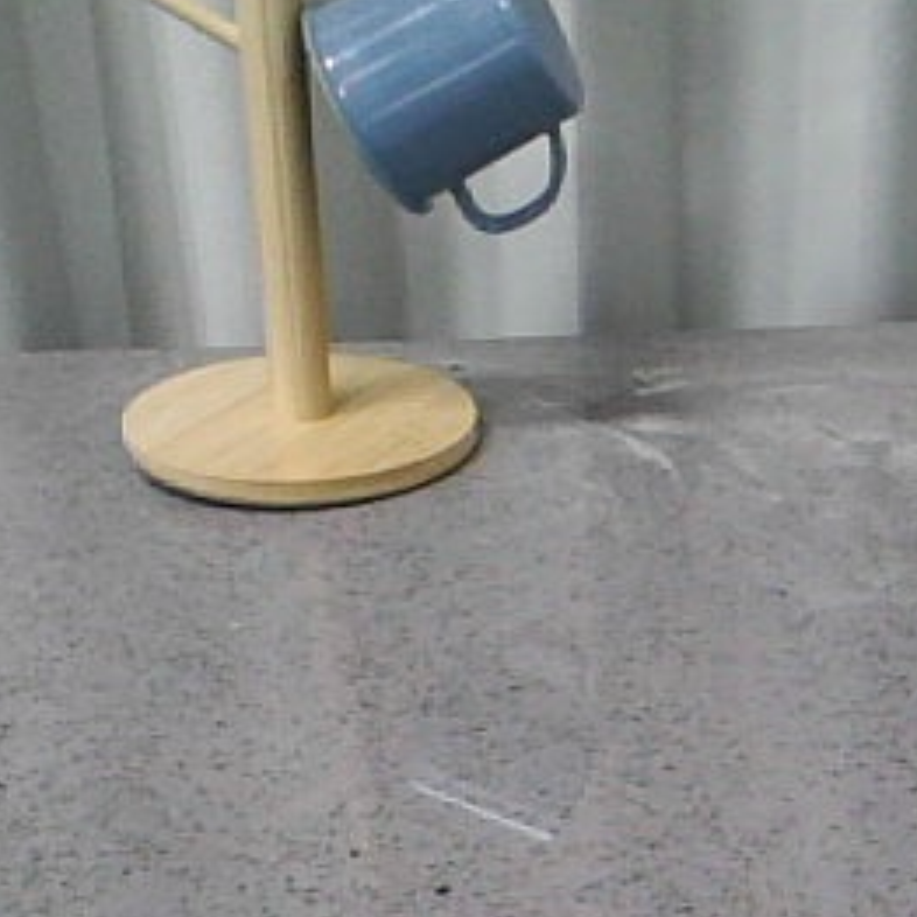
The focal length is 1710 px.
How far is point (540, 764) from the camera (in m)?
0.425
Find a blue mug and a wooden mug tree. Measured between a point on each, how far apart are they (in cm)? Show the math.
Blue mug: at (449, 71), depth ~ 53.1 cm
Wooden mug tree: at (299, 425), depth ~ 60.6 cm
Gap in the image plane ~ 11.6 cm
Depth gap = 60.6 - 53.1 = 7.5 cm
Straight-line distance = sqrt(gap in the image plane**2 + depth gap**2) = sqrt(11.6**2 + 7.5**2) = 13.8 cm
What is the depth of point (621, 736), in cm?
43.7
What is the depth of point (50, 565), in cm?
53.8
